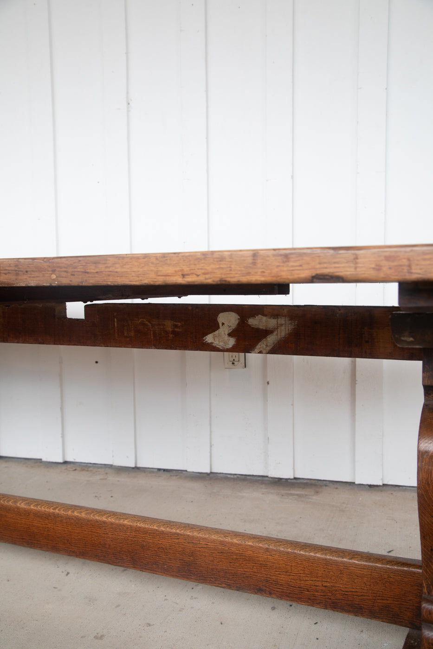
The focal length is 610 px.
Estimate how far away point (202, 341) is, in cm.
131.0
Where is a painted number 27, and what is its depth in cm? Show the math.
Position in the image: (254, 322)
Opposite edges: (204, 337), (295, 326)
Size in the image = √((295 - 204)² + (337 - 326)²) = 92 px
Physical size ≈ 19.0 cm
Depth = focal length · physical size / size in the image = 610 · 19.0 / 92 = 126.0 cm
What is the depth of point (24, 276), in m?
1.125
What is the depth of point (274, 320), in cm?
125.5
